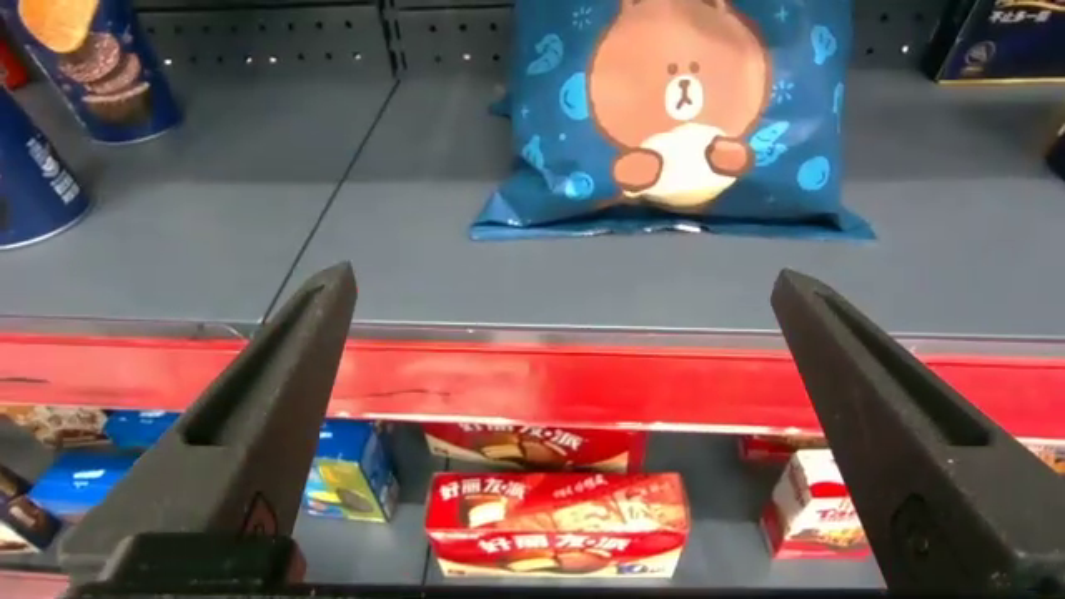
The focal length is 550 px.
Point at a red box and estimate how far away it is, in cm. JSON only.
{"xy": [568, 524], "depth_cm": 50.4}
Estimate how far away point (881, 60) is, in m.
0.46
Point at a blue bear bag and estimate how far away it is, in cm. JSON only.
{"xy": [671, 102], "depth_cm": 27.2}
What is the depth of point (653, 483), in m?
0.52
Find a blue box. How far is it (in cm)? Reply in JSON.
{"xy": [995, 40], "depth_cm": 41.2}
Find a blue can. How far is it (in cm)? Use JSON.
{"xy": [84, 39], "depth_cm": 36.0}
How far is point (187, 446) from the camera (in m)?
0.07
